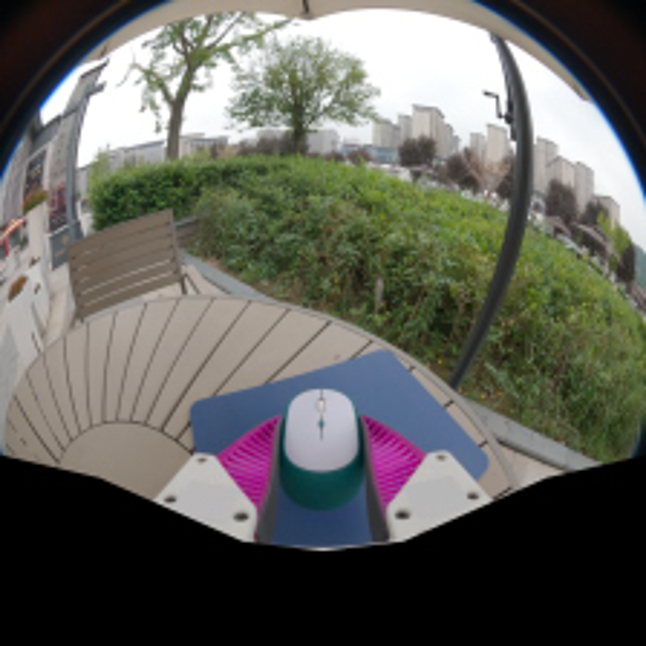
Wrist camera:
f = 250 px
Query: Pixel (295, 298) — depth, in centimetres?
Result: around 179.6 cm
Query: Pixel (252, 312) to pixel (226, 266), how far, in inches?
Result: around 76.9 in
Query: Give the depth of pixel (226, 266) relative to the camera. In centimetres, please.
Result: around 211.5 cm
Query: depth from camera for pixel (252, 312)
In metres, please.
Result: around 0.381 m
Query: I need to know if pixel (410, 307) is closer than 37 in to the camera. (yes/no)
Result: no
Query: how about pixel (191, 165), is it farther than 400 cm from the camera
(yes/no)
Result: no
